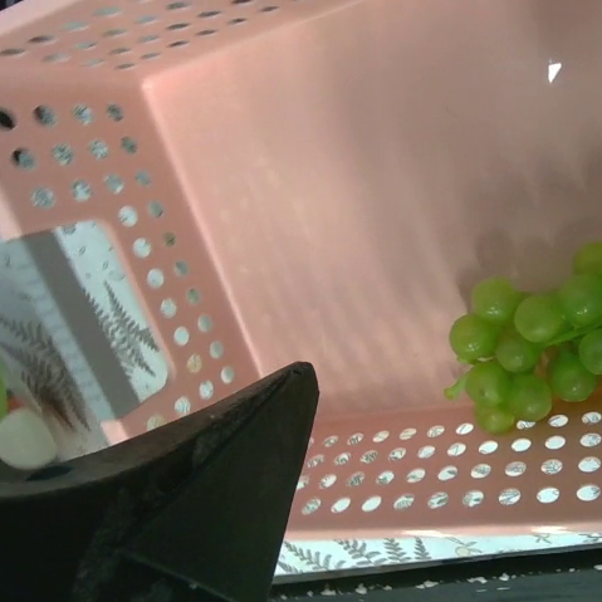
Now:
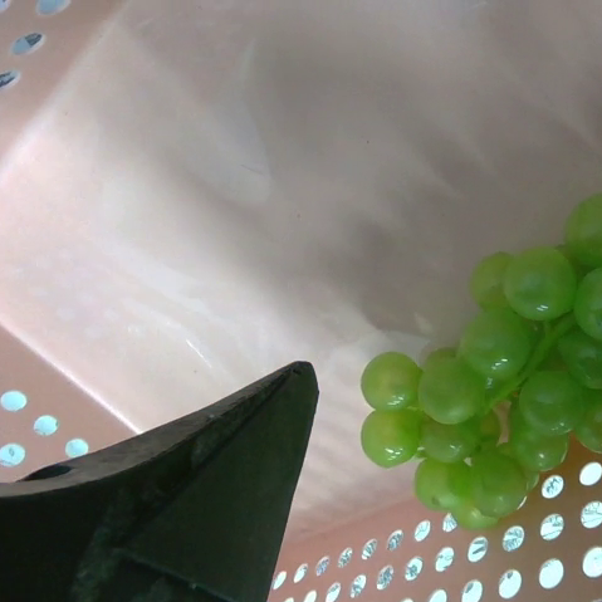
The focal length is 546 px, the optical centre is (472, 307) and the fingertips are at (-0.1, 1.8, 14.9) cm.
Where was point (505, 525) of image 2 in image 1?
[515, 436]
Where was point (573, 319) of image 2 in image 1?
out of view
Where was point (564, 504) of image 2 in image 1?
[568, 431]
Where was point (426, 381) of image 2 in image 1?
[529, 302]
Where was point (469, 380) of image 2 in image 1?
[558, 314]
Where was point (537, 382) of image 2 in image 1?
[597, 335]
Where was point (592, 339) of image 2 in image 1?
out of view
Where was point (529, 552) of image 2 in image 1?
[534, 453]
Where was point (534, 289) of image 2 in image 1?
out of view
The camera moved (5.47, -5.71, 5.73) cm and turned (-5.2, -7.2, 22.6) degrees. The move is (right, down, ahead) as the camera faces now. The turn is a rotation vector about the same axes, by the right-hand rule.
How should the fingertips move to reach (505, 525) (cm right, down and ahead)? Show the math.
In image 1: (515, 436)
Lens distortion: small
Corrected for the turn = (515, 436) rotated by (5.2, 7.2, -22.6) degrees = (620, 348)
Disparity in y = 348 − 525 = -177 px
Pixels from centre = 348 − 307 = 41 px
Depth = (focal length × move down − pixels from centre × move ahead) / disparity = (546 × (-5.71) − 41 × 5.73) / (-177) = (-3117.66 − 234.93) / (-177) = -3352.59 / (-177) = 18.9 cm
Right of the camera = (x − centre x) × depth / focal length = (505 − 472) × 18.9 / 546 = 1.1 cm
Down from the camera = (y − centre y) × depth / focal length = (525 − 307) × 18.9 / 546 = 7.5 cm
Offset = (right, down, depth) − fingertips = (1.1, 7.5, 18.9) − (-0.1, 1.8, 14.9) = (1.2, 5.7, 4.0) cm
Between the fingers? no
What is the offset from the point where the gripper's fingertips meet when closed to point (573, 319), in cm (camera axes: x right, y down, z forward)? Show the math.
In image 1: out of view, so can't triangulate
Depth by eye ≈ 14.3 cm
Right of the camera = (x − centre x) × depth / focal length = (573 − 472) × 14.3 / 546 = 2.6 cm
Down from the camera = (y − centre y) × depth / focal length = (319 − 307) × 14.3 / 546 = 0.3 cm
Offset = (right, down, depth) − fingertips = (2.6, 0.3, 14.3) − (-0.1, 1.8, 14.9) = (2.7, -1.5, -0.6) cm
Between the fingers? maybe
